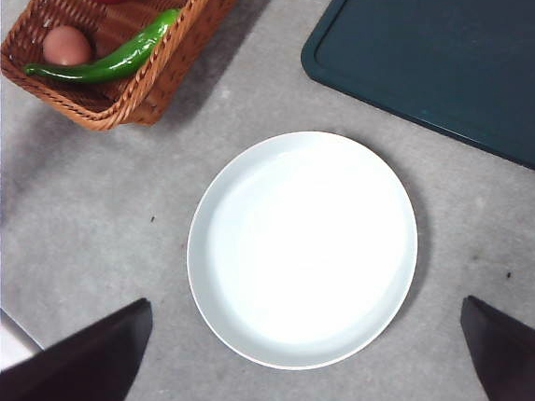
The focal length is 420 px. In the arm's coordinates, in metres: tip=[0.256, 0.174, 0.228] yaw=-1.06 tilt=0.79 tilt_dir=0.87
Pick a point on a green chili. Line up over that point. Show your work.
Green chili: at (112, 57)
Spot straight below the gripper: (397, 344)
Error right in the picture ≈ -0.247 m
Error up in the picture ≈ 0.261 m
Picture right, in the arm's axes = (cos(yaw), sin(yaw)) = (cos(-1.06), sin(-1.06)) = (0.489, -0.872)
Picture up, in the arm's axes = (-sin(yaw), cos(yaw)) = (0.872, 0.489)
Move = error right · picture right + error up · picture up = -0.247 · (0.489, -0.872) + 0.261 · (0.872, 0.489) = (0.107, 0.343) m
New position = tip + move = (0.256, 0.174) + (0.107, 0.343) = (0.363, 0.517) m
Length of the move = √(0.107² + 0.343²) = 0.359 m
Lined up already (within 0.02 m)? 0.359 ≥ 0.02, so no
